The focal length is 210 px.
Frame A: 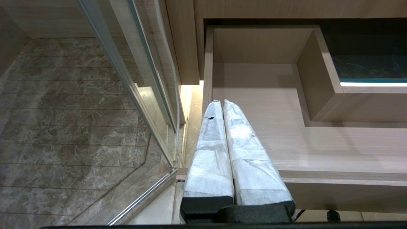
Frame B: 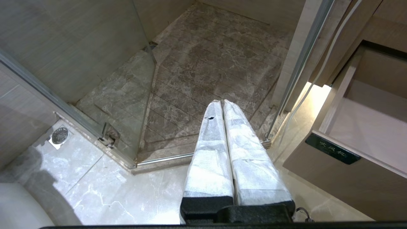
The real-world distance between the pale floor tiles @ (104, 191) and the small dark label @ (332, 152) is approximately 28.7 inches.
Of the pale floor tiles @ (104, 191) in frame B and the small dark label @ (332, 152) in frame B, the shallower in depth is the small dark label.
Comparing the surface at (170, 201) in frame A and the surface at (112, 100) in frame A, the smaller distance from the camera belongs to the surface at (170, 201) in frame A.
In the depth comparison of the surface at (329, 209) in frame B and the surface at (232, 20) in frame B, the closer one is the surface at (329, 209) in frame B.
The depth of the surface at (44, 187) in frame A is 24.9 inches.
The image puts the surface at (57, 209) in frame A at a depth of 23.5 inches.
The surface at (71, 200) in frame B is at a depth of 28.6 inches.
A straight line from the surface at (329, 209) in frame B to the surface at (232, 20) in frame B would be 41.2 inches long.
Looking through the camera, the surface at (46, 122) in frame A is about 29.6 inches away.
